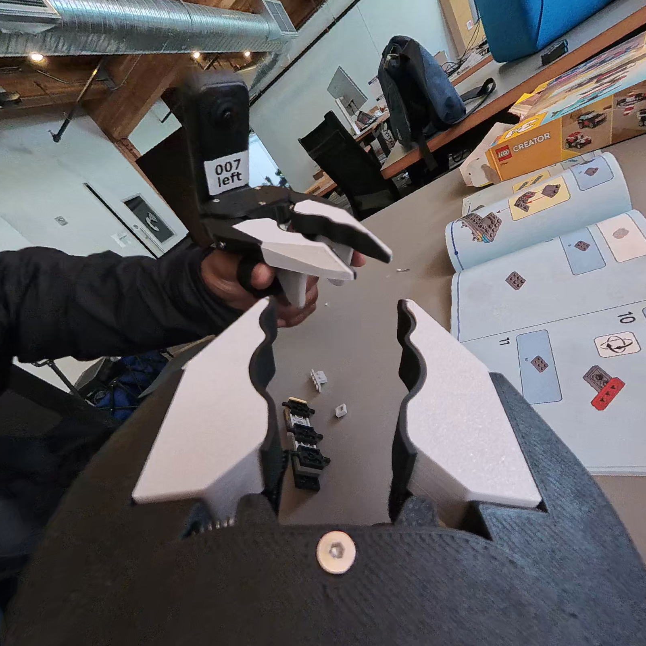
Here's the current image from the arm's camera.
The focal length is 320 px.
Seen from the camera, the spot at pixel <115, 338> lies at a depth of 350 mm.
Measured from the camera, the spot at pixel <259, 17> is 4613 mm away.
Of the spot at pixel <201, 43> and the spot at pixel <401, 474>, the one in front from the camera's view is the spot at pixel <401, 474>.
For the spot at pixel <74, 367> versus the spot at pixel <475, 465>, closer to the camera is the spot at pixel <475, 465>.
The spot at pixel <242, 405> lies at roughly 81 mm from the camera.
The spot at pixel <74, 367> and the spot at pixel <259, 17> sit about 5175 mm from each other.
Going straight from the spot at pixel <242, 405> to the spot at pixel <475, 465> covers 55 mm.
